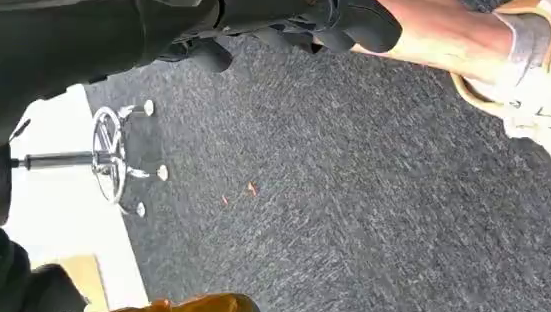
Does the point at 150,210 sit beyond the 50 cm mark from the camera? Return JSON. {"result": true}
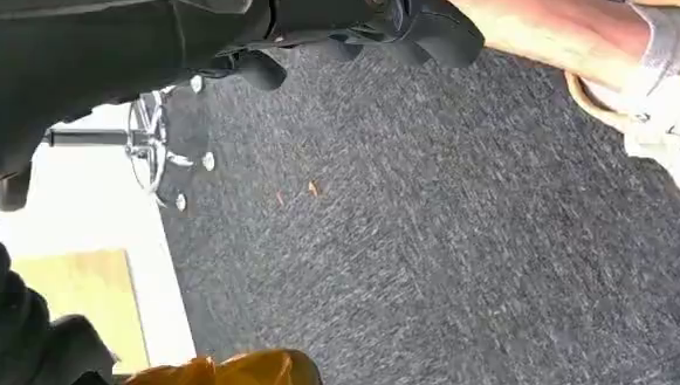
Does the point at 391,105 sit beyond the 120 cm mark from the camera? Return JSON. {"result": false}
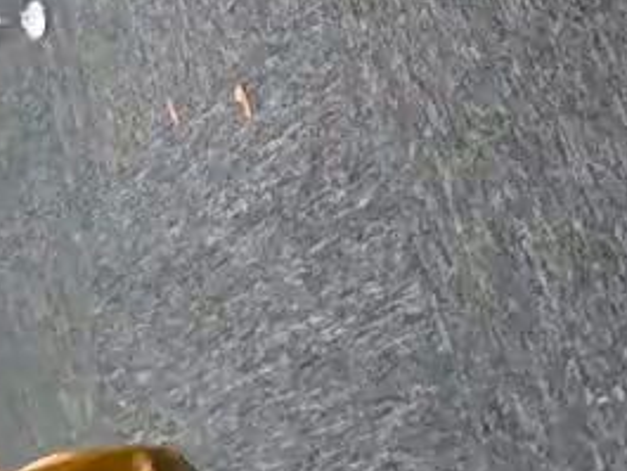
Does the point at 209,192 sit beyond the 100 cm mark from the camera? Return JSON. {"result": false}
